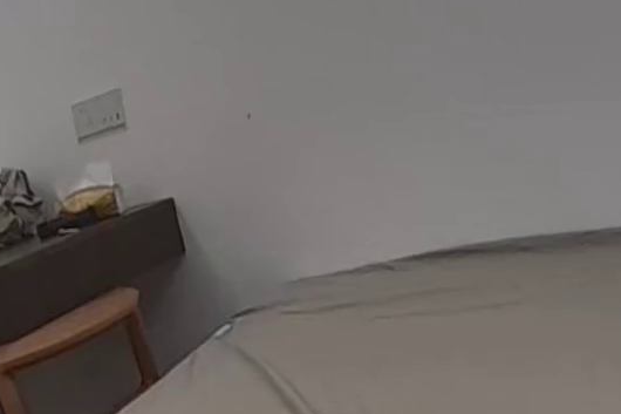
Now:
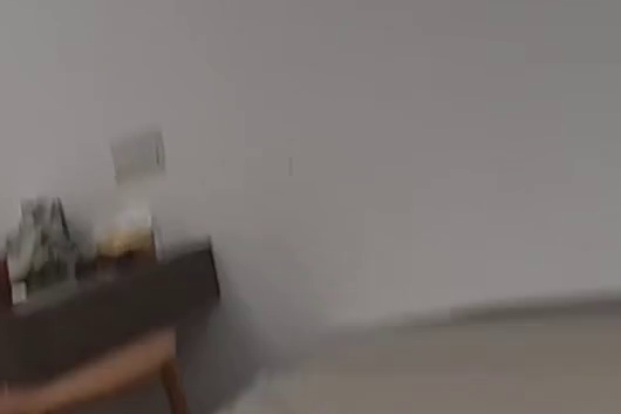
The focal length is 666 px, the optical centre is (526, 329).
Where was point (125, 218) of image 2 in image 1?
[88, 180]
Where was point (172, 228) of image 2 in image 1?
[135, 188]
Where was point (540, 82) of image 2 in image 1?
[494, 22]
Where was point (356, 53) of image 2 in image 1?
[310, 2]
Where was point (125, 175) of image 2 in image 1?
[87, 137]
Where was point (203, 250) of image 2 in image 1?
[165, 207]
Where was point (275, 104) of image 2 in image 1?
[232, 57]
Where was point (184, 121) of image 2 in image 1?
[143, 79]
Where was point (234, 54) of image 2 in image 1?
[191, 10]
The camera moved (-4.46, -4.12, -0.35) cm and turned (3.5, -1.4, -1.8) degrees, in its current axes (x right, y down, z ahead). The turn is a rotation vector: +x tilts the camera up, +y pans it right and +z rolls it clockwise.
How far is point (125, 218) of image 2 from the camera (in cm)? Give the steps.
Match in image 1: (88, 180)
Lens distortion: too large to triangulate
Depth by eye: about 133.5 cm
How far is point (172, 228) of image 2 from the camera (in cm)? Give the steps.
Match in image 1: (135, 188)
Lens distortion: too large to triangulate
Depth by eye: about 149.4 cm
